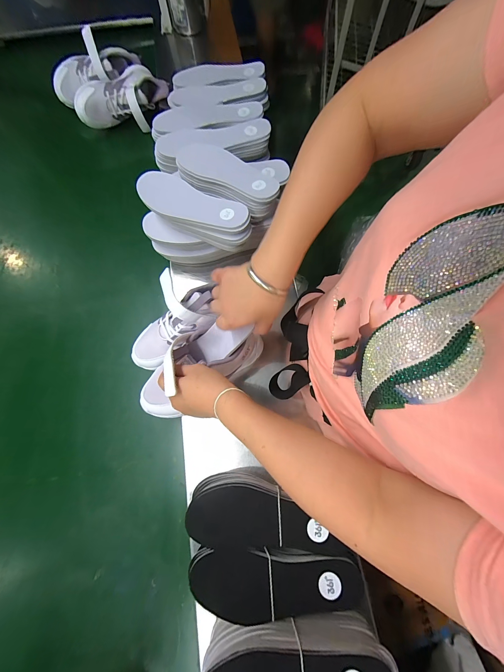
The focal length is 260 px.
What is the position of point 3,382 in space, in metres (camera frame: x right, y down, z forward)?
(-0.471, 0.089, 0.488)

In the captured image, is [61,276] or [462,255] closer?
[462,255]

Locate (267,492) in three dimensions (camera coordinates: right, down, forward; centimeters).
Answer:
(2.1, 21.2, 34.9)

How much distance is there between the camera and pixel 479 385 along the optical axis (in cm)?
13.4

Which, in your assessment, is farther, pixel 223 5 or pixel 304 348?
pixel 223 5

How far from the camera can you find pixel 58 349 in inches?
19.53

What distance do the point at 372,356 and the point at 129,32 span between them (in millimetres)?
1293

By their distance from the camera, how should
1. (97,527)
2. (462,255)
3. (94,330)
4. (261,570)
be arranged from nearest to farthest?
(462,255)
(261,570)
(97,527)
(94,330)

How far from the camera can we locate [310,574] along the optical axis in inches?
12.74

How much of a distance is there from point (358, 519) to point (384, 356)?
142mm

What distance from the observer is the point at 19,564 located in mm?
390

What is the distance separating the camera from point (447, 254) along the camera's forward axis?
0.512 ft

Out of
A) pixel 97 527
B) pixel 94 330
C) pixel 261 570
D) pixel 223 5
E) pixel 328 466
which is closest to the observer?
pixel 328 466

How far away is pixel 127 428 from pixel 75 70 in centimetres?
86.6

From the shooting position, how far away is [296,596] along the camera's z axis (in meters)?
0.317

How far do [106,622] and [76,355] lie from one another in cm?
41.6

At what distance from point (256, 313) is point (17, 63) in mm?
1346

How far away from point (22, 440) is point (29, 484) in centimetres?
7.7

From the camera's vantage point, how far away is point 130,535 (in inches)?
15.79

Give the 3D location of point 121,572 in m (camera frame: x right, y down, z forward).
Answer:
(-0.196, 0.355, 0.388)

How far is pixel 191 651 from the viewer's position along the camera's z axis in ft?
1.161

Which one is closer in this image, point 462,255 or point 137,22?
point 462,255

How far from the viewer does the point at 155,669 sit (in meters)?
0.359
